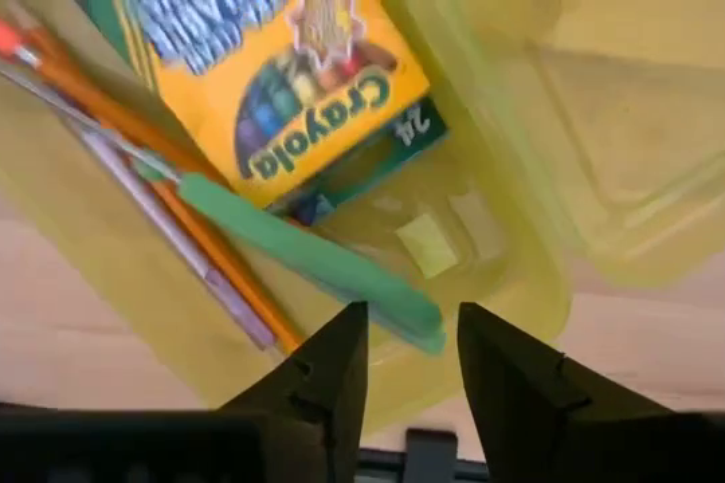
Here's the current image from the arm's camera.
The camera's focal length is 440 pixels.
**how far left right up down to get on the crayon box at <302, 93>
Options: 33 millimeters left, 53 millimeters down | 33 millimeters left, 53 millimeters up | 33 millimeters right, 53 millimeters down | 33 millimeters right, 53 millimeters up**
33 millimeters left, 53 millimeters up

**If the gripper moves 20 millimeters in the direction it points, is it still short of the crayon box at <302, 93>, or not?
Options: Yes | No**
Yes

